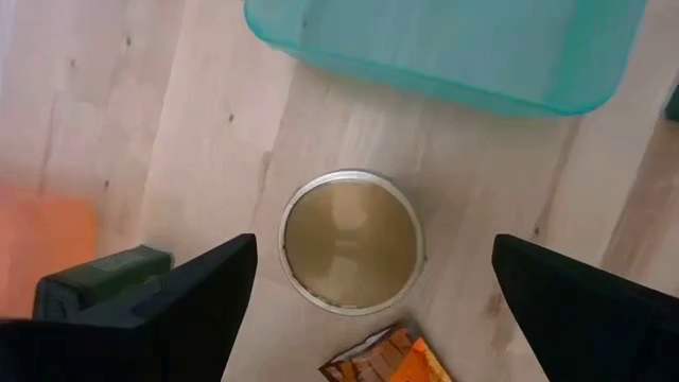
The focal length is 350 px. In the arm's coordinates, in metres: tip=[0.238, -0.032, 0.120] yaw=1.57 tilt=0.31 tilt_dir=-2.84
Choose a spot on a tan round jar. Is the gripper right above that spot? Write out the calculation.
Tan round jar: at (352, 243)
Going straight down, the gripper lands at: (374, 240)
Gap right in the picture ≈ -0.009 m
Gap up in the picture ≈ -0.001 m
Picture right, in the arm's axes = (cos(yaw), sin(yaw)) = (cos(1.57), sin(1.57)) = (0.001, 1.000)
Picture up, in the arm's axes = (-sin(yaw), cos(yaw)) = (-1.000, 0.001)
Move = gap right * picture right + gap up * picture up = -0.009 * (0.001, 1.000) + (-0.001) * (-1.000, 0.001) = (0.001, -0.009) m
Target = tip + move = (0.238, -0.032) + (0.001, -0.009) = (0.239, -0.041) m
Distance to move = sqrt(0.001^2 + (-0.009)^2) = 0.009 m
Lined up (within 0.02 m)? 0.009 < 0.02, so yes
